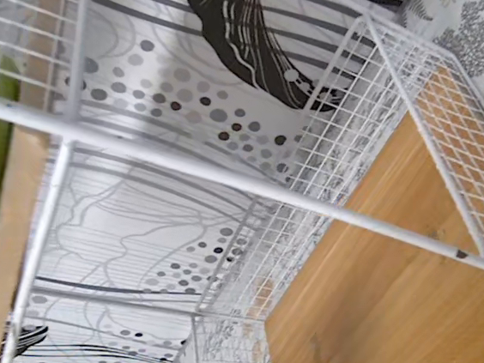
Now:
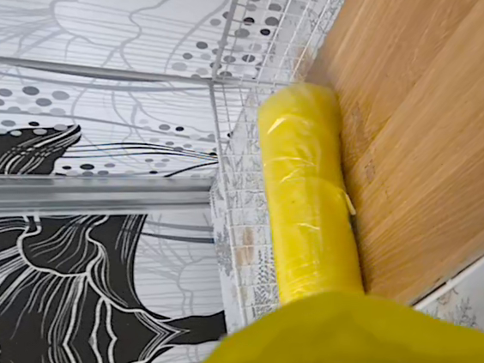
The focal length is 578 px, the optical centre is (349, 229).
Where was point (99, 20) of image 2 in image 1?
[94, 241]
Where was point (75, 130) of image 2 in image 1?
[43, 331]
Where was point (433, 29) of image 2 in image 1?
[373, 278]
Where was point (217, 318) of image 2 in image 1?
out of view
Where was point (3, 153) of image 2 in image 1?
out of view
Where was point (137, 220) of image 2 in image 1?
out of view
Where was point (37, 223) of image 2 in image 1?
out of view
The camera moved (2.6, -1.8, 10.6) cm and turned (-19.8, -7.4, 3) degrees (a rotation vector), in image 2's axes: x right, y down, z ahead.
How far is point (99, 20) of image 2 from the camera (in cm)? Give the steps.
Same point in image 1: (94, 241)
Lens distortion: small, but non-square pixels can throw off triangulation
Depth by eye ≈ 52.5 cm
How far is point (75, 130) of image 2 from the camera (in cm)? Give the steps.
Same point in image 1: (43, 331)
Lens distortion: small, but non-square pixels can throw off triangulation
Depth by eye ≈ 65.6 cm
